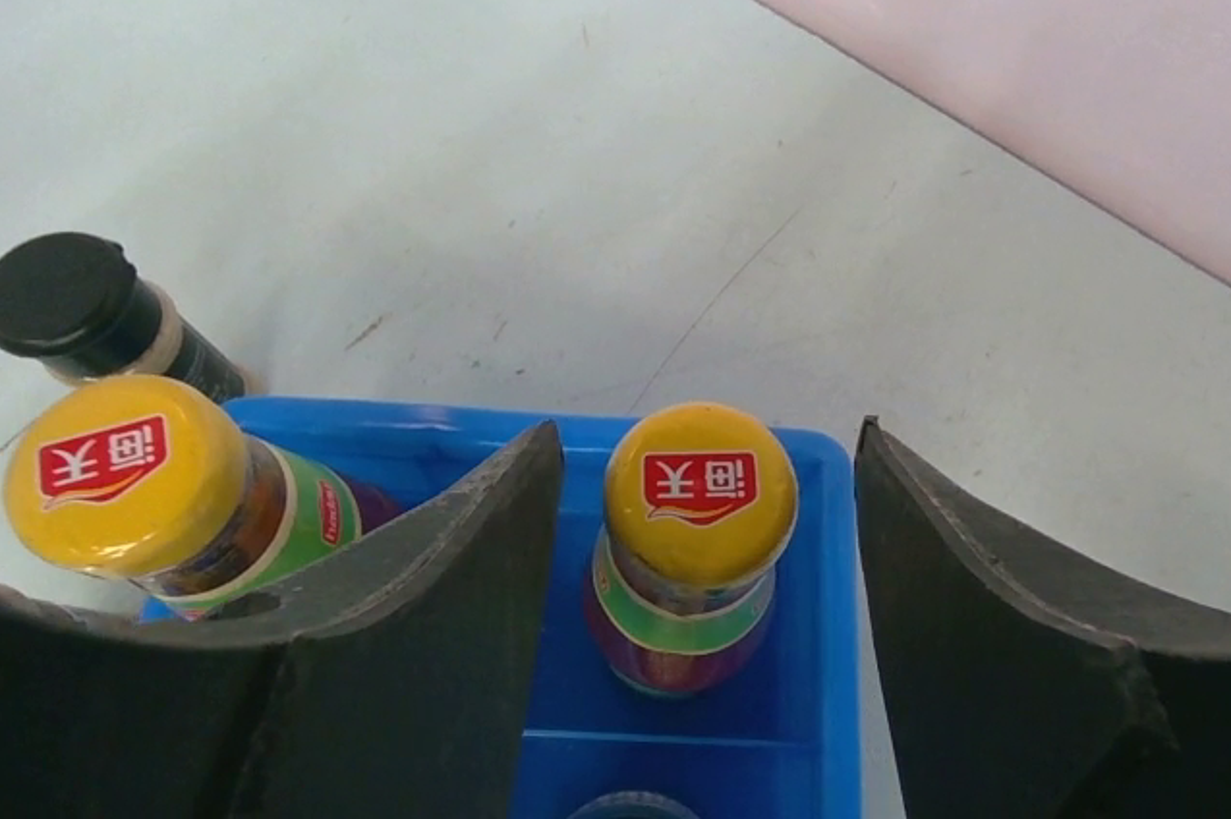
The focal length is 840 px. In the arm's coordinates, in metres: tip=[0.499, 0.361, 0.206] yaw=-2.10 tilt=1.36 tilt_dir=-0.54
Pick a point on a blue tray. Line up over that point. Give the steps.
Blue tray: pixel (750, 750)
Spot straight below the gripper: (705, 449)
Offset right in the image ≈ 0.020 m
Offset up in the image ≈ -0.046 m
Image right, in the arm's axes = (cos(yaw), sin(yaw)) = (cos(-2.10), sin(-2.10)) = (-0.505, -0.863)
Image up, in the arm's axes = (-sin(yaw), cos(yaw)) = (0.863, -0.505)
Move = offset right * image right + offset up * image up = 0.020 * (-0.505, -0.863) + (-0.046) * (0.863, -0.505) = (-0.050, 0.006) m
New position = tip + move = (0.499, 0.361) + (-0.050, 0.006) = (0.449, 0.367) m
Distance to move = sqrt((-0.050)^2 + 0.006^2) = 0.050 m
Lined up before the move (within 0.02 m)? 0.050 >= 0.02, so no
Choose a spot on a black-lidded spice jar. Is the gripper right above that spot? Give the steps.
Black-lidded spice jar: pixel (66, 306)
Spot straight below the gripper: (705, 449)
Offset right in the image ≈ -0.182 m
Offset up in the image ≈ 0.068 m
Image right, in the arm's axes = (cos(yaw), sin(yaw)) = (cos(-2.10), sin(-2.10)) = (-0.505, -0.863)
Image up, in the arm's axes = (-sin(yaw), cos(yaw)) = (0.863, -0.505)
Move = offset right * image right + offset up * image up = -0.182 * (-0.505, -0.863) + 0.068 * (0.863, -0.505) = (0.151, 0.123) m
New position = tip + move = (0.499, 0.361) + (0.151, 0.123) = (0.650, 0.484) m
Distance to move = sqrt(0.151^2 + 0.123^2) = 0.195 m
Lined up (within 0.02 m)? 0.195 >= 0.02, so no
